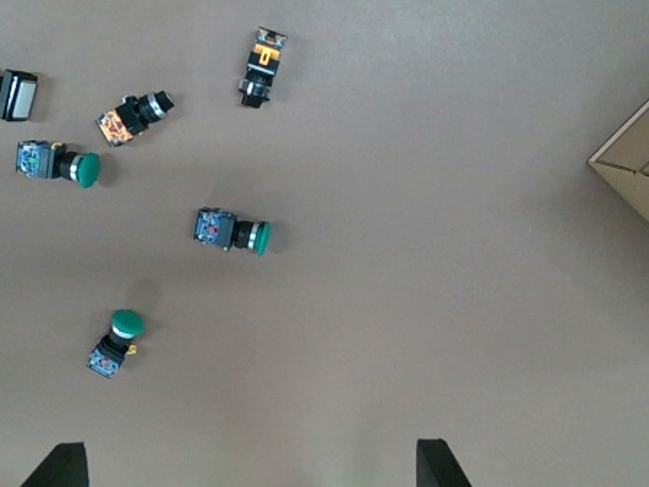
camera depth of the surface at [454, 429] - 706 mm.
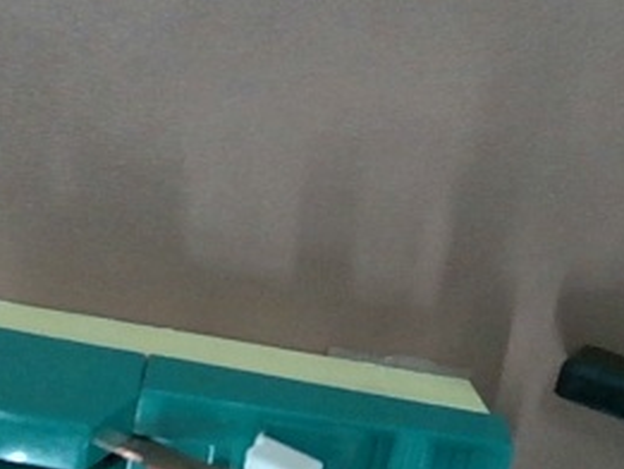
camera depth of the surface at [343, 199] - 183 mm.
